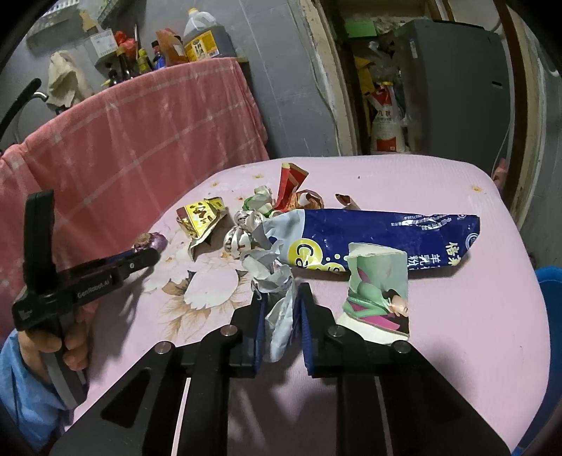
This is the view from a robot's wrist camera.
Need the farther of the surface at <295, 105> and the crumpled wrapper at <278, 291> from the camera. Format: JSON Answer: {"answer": "surface at <295, 105>"}
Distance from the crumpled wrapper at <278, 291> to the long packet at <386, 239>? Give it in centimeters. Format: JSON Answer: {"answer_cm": 7.4}
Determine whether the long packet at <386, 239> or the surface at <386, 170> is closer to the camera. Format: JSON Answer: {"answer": "long packet at <386, 239>"}
